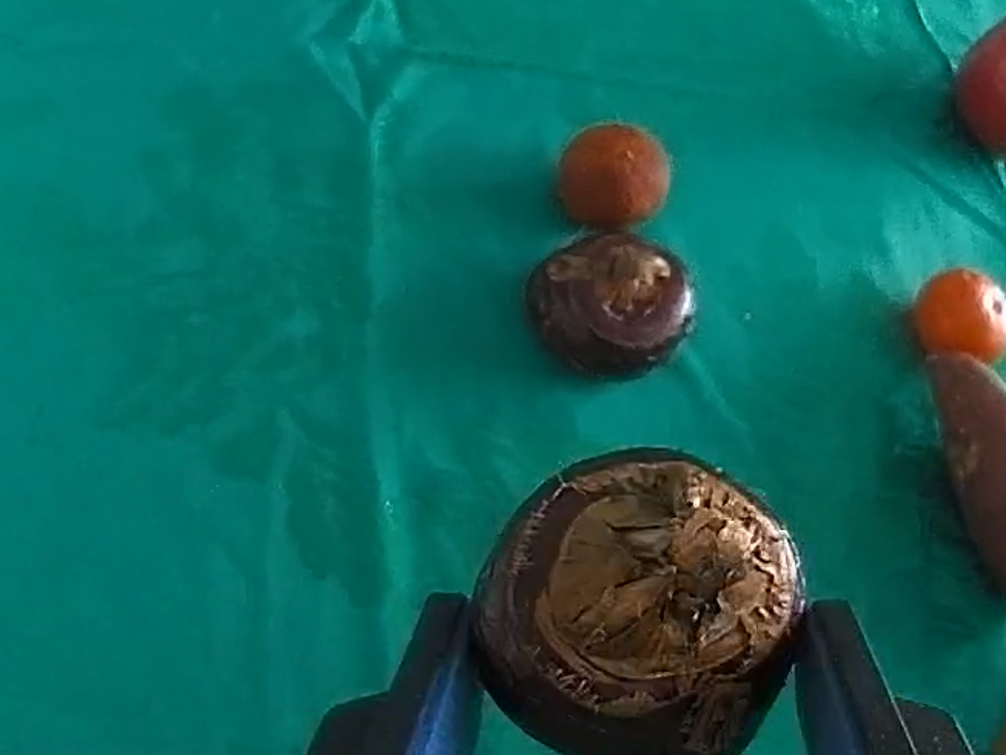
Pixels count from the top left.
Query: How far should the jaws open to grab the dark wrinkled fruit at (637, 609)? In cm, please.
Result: 3.9 centimetres or so.
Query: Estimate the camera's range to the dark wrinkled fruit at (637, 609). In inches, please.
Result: 4.2 inches from the camera.
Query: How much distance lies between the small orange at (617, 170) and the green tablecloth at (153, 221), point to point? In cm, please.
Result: Just about 12.6 centimetres.
